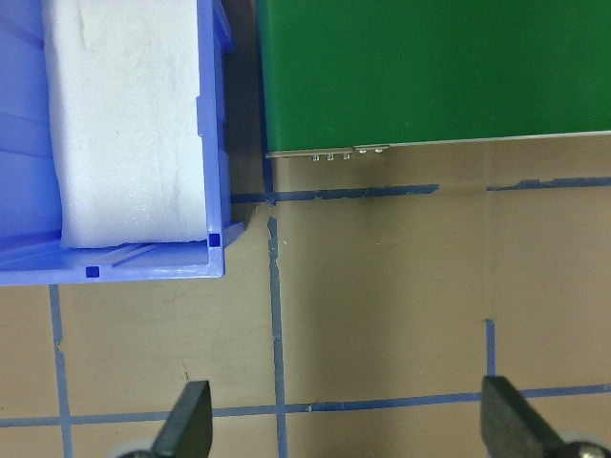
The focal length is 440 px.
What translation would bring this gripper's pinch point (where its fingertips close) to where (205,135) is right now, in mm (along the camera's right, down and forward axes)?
(-90, -129, 174)

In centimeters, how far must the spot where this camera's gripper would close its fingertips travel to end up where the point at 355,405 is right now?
36.8

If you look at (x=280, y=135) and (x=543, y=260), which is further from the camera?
(x=543, y=260)

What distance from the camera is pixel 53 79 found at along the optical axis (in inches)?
16.89

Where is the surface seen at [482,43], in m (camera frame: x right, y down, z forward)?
(0.158, -0.170, 0.400)

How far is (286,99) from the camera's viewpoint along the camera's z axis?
0.399 m

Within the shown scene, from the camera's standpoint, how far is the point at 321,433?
500mm

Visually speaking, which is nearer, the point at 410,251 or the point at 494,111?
the point at 494,111

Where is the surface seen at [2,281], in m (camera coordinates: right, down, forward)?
(-0.231, 0.038, 0.334)

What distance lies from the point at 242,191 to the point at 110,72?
17.2cm

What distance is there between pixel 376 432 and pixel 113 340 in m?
0.311

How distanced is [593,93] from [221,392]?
48.0 centimetres

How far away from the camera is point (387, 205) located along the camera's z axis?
48.1 cm

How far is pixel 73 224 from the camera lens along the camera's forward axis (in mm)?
438

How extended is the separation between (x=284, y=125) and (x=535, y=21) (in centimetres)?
24.6

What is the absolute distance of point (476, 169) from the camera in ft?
1.579

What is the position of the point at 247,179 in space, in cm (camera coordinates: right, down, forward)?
(-6.5, -5.5, 47.4)

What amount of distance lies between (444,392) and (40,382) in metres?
0.449

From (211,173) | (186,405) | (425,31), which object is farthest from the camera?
(425,31)

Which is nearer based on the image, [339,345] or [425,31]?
[425,31]

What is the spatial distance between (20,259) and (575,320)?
57.0cm

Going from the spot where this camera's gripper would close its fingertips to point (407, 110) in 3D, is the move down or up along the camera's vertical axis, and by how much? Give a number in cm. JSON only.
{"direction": "up", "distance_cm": 16.7}

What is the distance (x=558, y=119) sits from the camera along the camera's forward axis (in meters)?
0.407

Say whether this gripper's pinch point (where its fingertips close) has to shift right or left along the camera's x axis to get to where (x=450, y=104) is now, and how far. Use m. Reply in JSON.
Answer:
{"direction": "right", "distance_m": 0.117}

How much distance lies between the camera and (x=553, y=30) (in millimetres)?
401

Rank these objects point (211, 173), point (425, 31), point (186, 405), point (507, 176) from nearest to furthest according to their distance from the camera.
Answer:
point (186, 405)
point (211, 173)
point (425, 31)
point (507, 176)

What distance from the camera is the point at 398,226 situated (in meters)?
0.484
